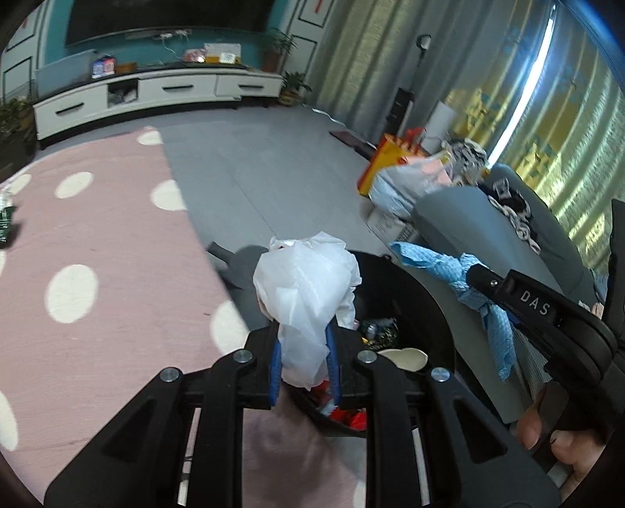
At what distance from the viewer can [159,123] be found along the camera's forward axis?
127.4 cm

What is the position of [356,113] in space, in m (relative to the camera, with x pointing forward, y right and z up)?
(2.019, 0.517, 1.340)

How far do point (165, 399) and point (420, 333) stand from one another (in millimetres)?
325

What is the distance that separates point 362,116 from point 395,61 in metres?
0.671

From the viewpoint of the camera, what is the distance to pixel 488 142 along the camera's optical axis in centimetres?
118.5

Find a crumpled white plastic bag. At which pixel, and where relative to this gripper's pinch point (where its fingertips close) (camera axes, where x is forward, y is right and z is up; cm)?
(308, 289), offset (-2.5, 0.3, 1.8)

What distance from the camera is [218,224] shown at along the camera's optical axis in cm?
84.2

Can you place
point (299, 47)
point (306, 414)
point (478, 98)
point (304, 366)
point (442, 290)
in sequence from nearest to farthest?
point (304, 366)
point (306, 414)
point (442, 290)
point (478, 98)
point (299, 47)

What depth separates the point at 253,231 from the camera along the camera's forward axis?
2.851ft

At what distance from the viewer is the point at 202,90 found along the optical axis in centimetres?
141.0

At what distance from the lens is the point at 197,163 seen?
1.061m

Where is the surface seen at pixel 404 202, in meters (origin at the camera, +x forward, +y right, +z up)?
(0.888, 0.407, 0.196)

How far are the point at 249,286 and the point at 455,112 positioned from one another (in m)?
1.667

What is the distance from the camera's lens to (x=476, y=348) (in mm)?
565

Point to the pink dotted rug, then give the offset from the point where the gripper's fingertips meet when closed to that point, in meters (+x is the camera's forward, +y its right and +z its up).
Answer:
(97, 242), offset (0.067, -0.233, 0.044)

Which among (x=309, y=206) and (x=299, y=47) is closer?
(x=309, y=206)

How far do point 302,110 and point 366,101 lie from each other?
0.683 meters

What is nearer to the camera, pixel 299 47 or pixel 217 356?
pixel 217 356

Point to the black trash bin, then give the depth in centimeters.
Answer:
[411,304], 30.8 centimeters

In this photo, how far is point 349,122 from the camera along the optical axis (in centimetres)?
212.2
